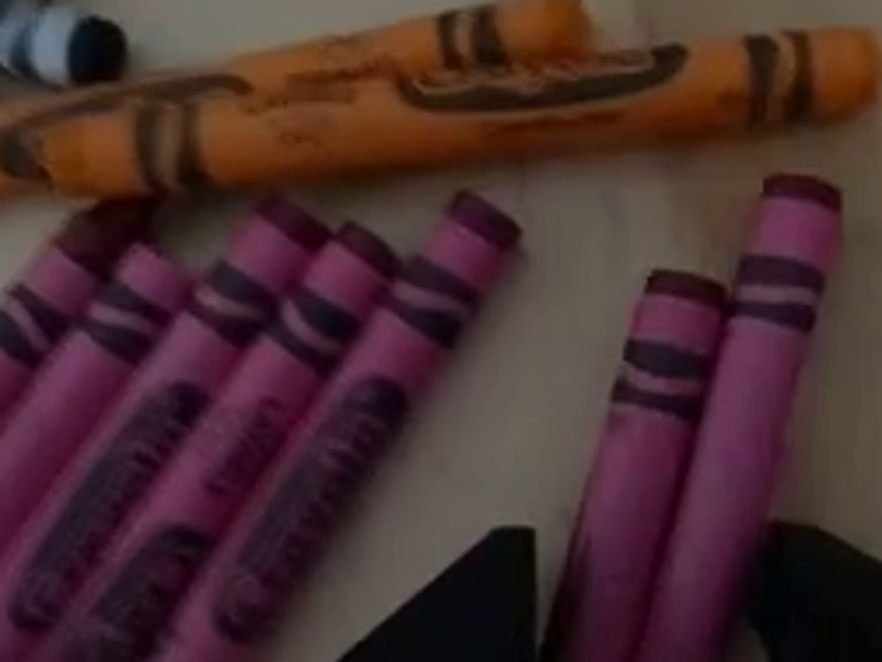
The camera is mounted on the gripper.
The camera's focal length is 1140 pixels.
the orange crayon seen at column 726, row 89 actual length: 84 millimetres
